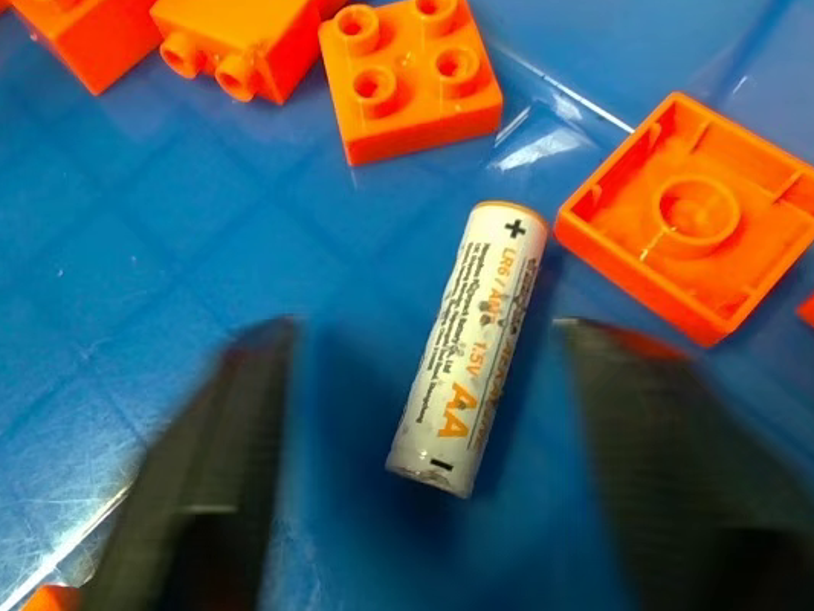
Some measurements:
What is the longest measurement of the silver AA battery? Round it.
5 cm
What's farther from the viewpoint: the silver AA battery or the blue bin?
the blue bin
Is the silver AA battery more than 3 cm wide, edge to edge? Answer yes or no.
no
